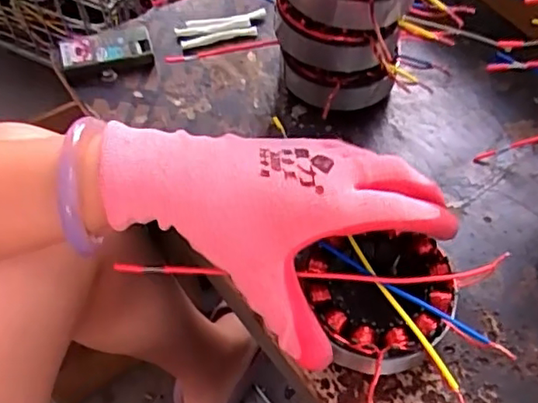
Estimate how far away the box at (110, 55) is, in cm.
45.1
